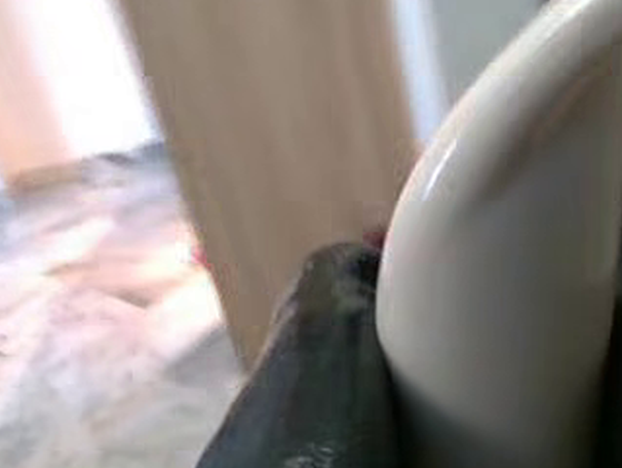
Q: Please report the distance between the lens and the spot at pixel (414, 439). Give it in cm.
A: ~7.0 centimetres
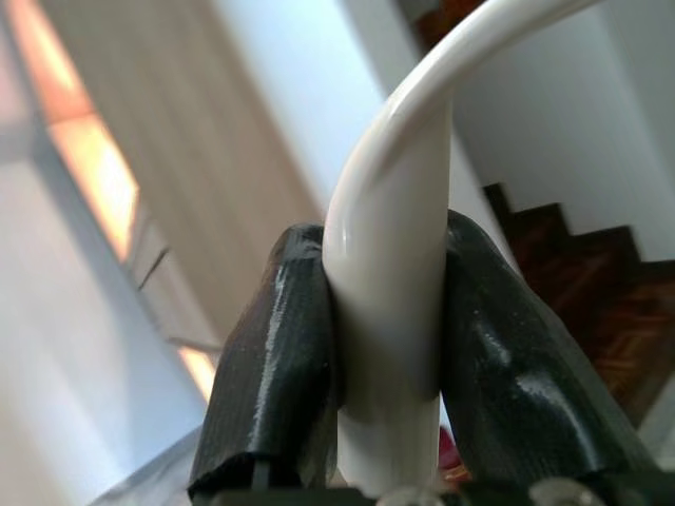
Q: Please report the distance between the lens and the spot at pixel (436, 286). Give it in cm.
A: ~6.8 centimetres
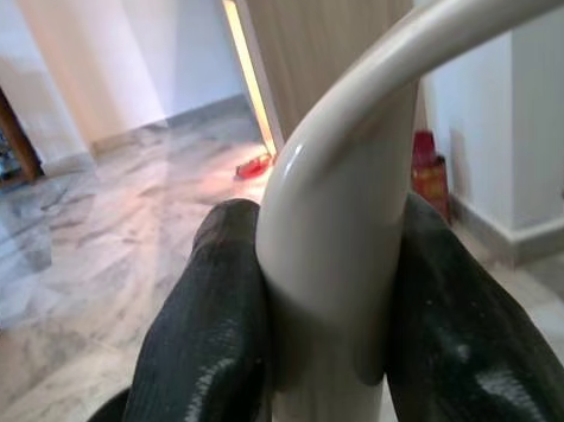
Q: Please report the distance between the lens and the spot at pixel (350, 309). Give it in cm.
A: ~6.8 centimetres
